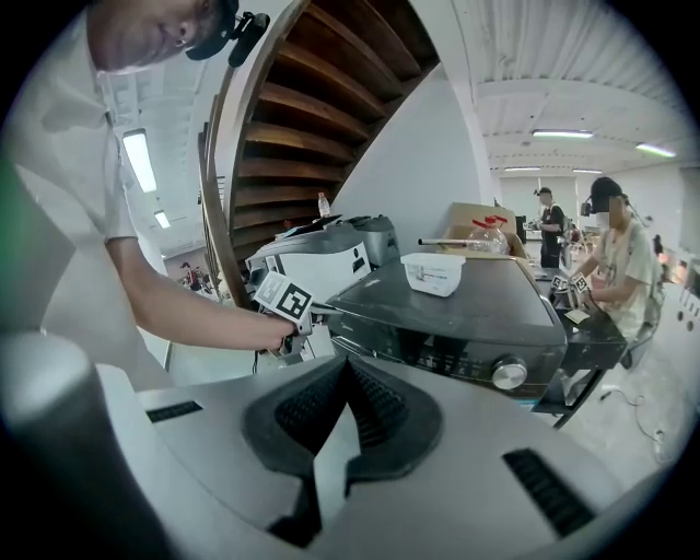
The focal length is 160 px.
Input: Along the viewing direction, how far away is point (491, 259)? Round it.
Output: Looks like 56 cm.
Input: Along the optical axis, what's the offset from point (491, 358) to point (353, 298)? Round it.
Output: Roughly 28 cm.
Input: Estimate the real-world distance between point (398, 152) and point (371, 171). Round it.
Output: That's roughly 35 cm.
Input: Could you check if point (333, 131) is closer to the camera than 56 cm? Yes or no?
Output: no
